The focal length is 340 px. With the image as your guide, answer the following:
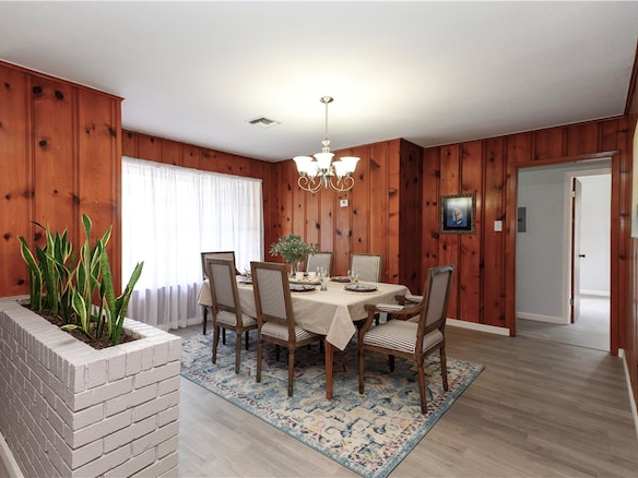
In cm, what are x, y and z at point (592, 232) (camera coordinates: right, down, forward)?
(562, -12, 691)

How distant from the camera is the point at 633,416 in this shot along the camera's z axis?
2268mm

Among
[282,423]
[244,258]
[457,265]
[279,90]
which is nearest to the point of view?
[282,423]

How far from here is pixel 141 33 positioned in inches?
80.7

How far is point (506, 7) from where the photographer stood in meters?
1.75

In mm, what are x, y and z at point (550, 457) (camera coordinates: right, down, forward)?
(1296, 1228, 1892)

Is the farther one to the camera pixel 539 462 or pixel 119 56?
pixel 119 56

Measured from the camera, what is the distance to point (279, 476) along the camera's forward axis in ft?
5.87

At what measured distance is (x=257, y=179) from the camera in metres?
5.54

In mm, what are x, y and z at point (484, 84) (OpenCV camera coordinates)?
(1304, -1216, 2672)

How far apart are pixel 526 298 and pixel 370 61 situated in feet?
14.8

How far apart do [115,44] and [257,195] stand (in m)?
3.41

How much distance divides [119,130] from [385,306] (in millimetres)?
2725

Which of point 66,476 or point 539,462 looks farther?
point 539,462

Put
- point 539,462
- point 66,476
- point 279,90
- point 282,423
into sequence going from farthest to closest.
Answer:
point 279,90
point 282,423
point 539,462
point 66,476

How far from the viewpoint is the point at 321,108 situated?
325 centimetres

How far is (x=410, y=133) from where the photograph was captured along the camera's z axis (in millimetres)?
4094

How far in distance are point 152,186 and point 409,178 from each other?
128 inches

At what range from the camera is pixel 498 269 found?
165 inches

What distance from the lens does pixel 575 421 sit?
2232 millimetres

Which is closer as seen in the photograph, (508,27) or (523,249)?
(508,27)

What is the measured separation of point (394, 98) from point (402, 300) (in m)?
1.80

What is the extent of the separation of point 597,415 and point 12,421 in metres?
3.58
